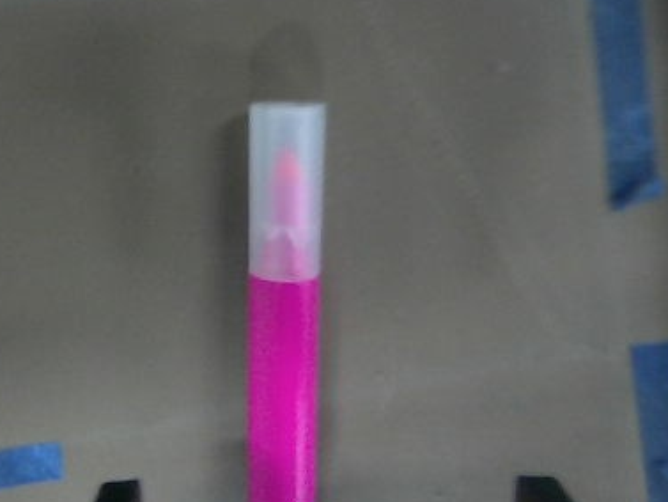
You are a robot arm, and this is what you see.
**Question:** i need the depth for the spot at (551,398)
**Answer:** roughly 20.5 cm

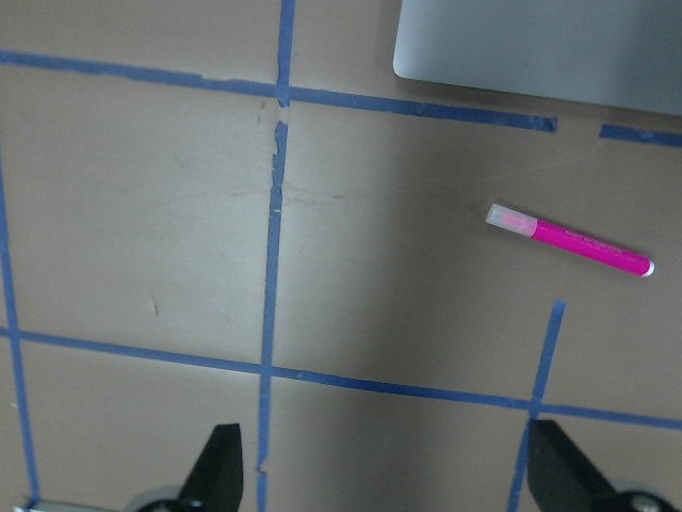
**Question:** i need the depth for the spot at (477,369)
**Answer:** roughly 44.4 cm

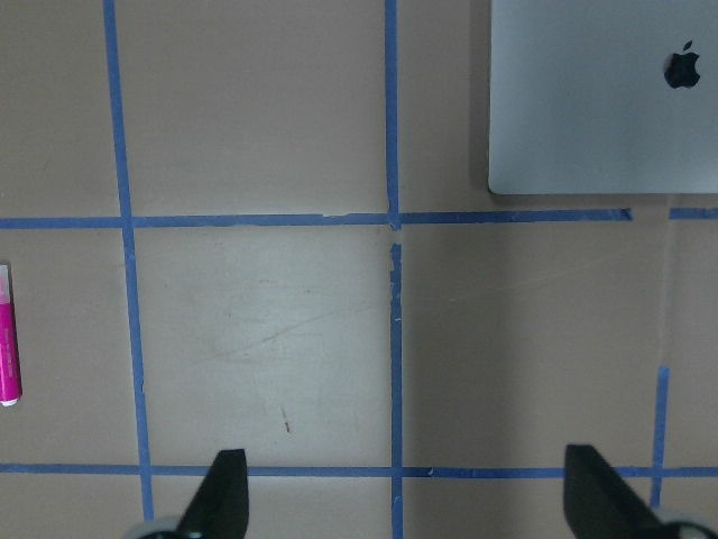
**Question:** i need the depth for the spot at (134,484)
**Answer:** roughly 50.7 cm

